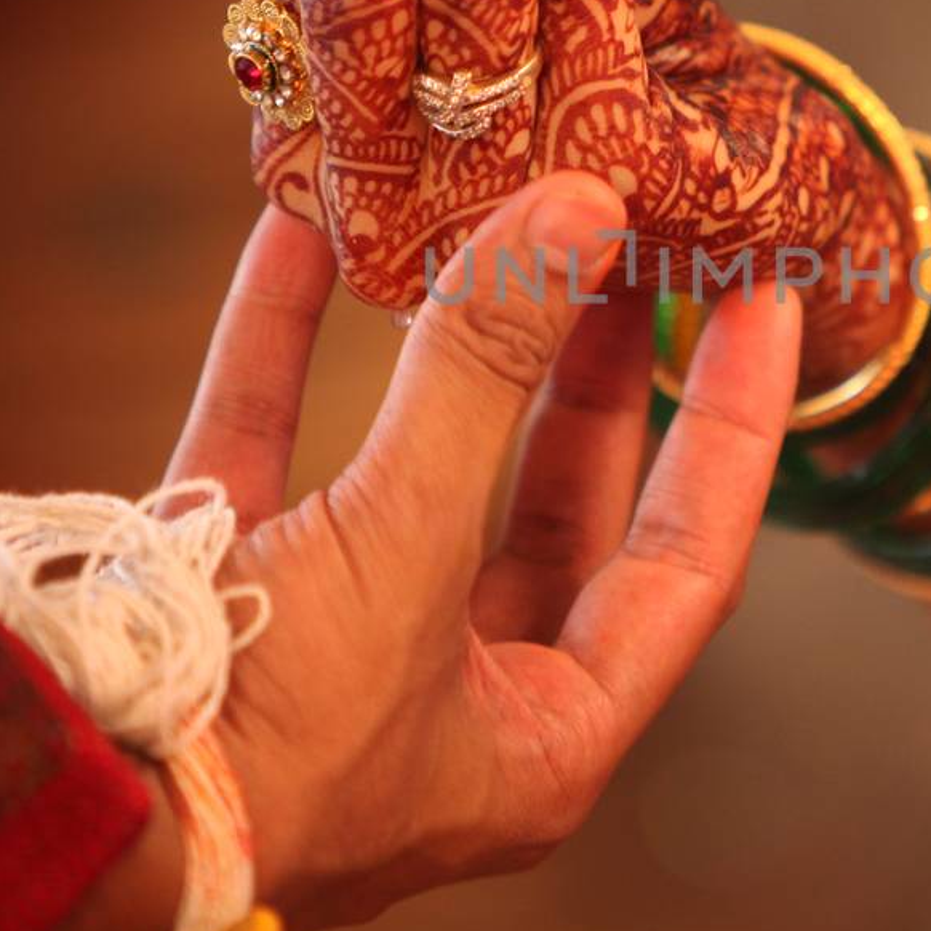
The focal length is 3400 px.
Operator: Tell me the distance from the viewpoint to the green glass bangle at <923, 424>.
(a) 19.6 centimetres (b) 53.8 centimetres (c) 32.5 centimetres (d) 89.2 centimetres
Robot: (b) 53.8 centimetres
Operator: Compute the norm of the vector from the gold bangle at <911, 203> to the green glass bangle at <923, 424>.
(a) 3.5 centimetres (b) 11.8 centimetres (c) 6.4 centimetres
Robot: (a) 3.5 centimetres
